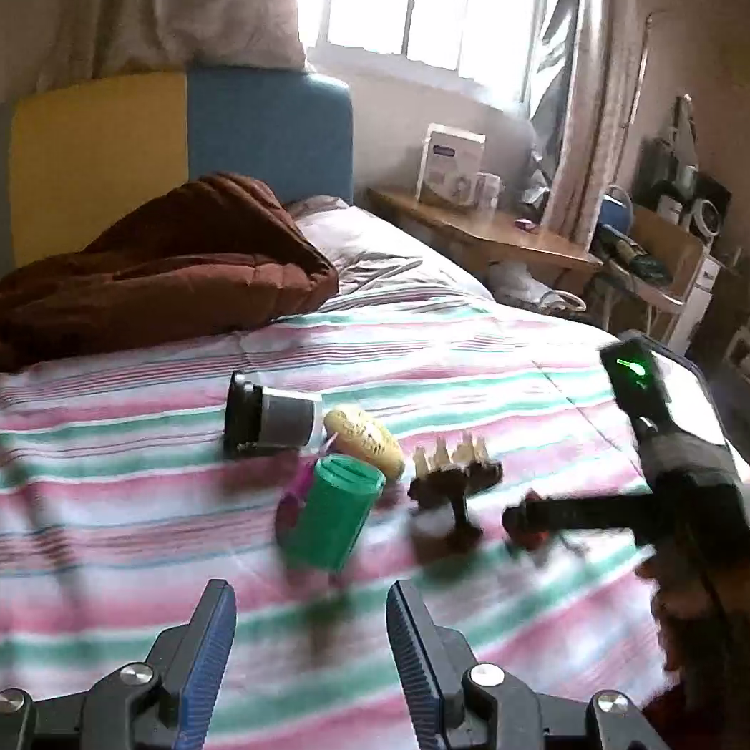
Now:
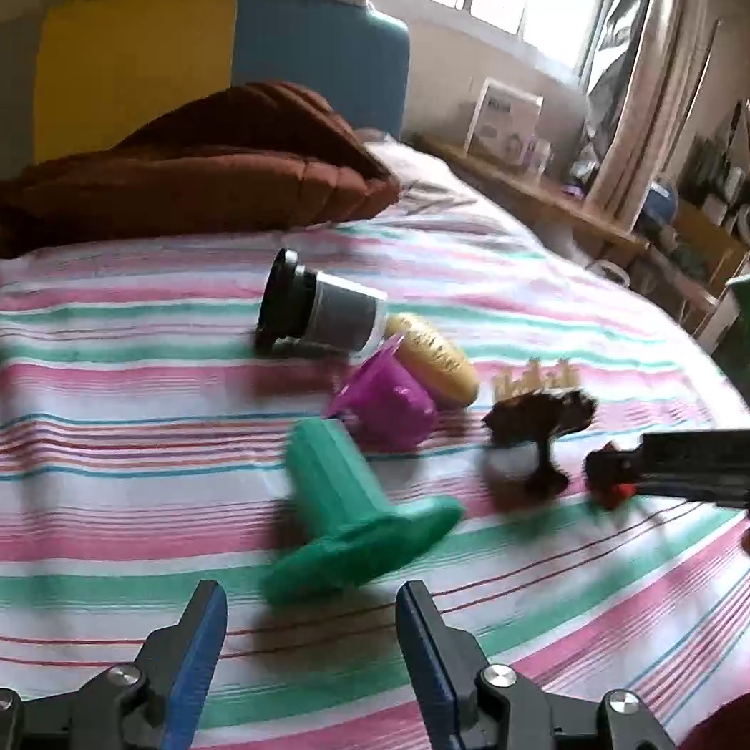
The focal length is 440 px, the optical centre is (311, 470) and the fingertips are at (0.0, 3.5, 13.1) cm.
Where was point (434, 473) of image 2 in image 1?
[367, 541]
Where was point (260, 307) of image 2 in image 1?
[225, 415]
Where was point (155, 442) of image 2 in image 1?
[154, 539]
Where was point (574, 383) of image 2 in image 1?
[478, 454]
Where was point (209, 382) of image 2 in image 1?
[189, 486]
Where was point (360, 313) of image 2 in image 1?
[301, 416]
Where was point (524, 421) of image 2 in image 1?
[438, 490]
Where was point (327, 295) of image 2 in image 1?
[272, 405]
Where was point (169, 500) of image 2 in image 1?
[169, 582]
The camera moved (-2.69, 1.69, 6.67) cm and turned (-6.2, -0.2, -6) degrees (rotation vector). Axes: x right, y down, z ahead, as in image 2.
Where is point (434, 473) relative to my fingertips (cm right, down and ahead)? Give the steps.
Match in image 1: (367, 541)
Lens distortion: small
With the camera's turn undone = (367, 541) rotated by (6.2, 0.2, 6) degrees = (363, 498)
Parallax in x = 363 − 434 = -71 px
Pixels from centre = 363 − 311 = 52 px
Depth = (focal length × move right − pixels from centre × move ahead) ÷ parallax = (440 × (-2.69) − 52 × 6.67) ÷ (-71) = (-1183.6 − 346.84) ÷ (-71) = -1530.44 ÷ (-71) = 21.6 cm
Right of the camera ≈ 6.2 cm
Down from the camera ≈ 0.1 cm
From the fingertips = (right, down, depth) − fingertips = (6.2, 0.1, 21.6) − (0.0, 3.5, 13.1) = (6.2, -3.4, 8.5) cm
Is that point where the fingertips would close? no
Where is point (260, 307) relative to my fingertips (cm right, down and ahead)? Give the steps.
Match in image 1: (225, 415)
Lens distortion: too large to triangulate
Depth by eye ≈ 26.7 cm
Right of the camera ≈ -3.2 cm
Down from the camera ≈ -10.5 cm
From the fingertips = (right, down, depth) − fingertips = (-3.2, -10.5, 26.7) − (0.0, 3.5, 13.1) = (-3.2, -14.0, 13.6) cm
Is that point where the fingertips would close? no
